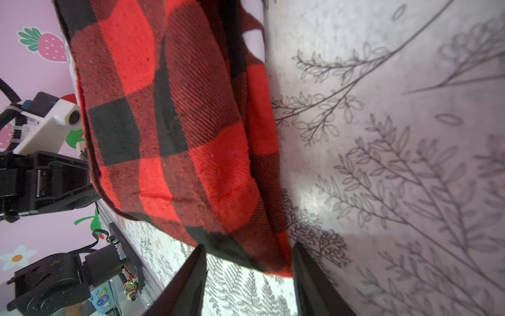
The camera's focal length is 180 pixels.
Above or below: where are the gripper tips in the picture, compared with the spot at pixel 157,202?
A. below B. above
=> A
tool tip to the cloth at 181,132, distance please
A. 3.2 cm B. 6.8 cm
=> B
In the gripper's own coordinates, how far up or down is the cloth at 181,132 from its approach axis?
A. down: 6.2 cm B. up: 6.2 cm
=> B
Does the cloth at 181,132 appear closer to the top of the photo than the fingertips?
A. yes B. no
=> A
